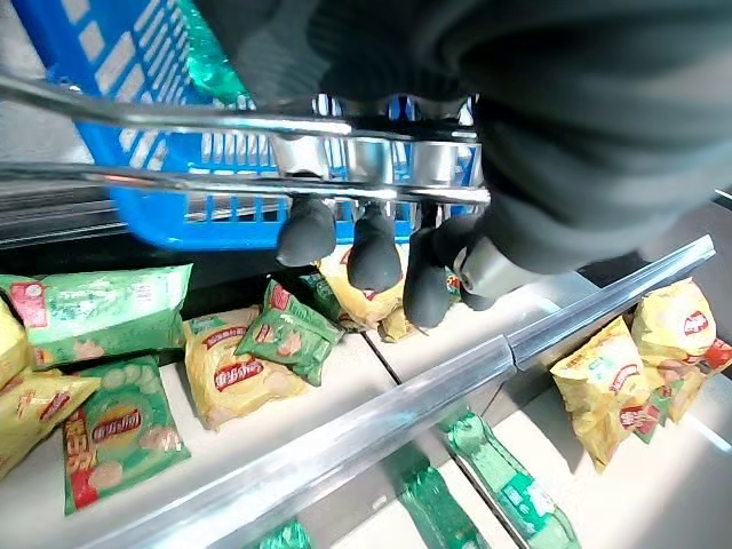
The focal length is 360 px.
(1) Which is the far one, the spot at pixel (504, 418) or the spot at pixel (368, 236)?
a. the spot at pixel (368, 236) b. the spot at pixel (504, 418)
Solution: b
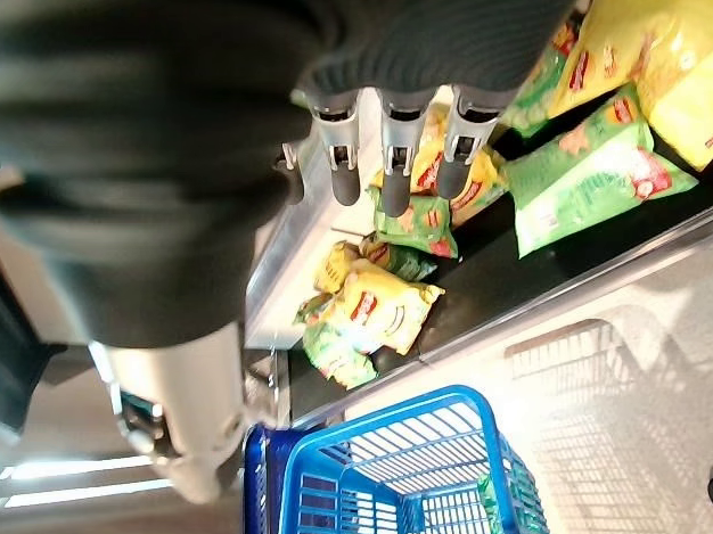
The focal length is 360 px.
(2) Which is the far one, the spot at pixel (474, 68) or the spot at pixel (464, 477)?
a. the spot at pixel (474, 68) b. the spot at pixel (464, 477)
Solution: b
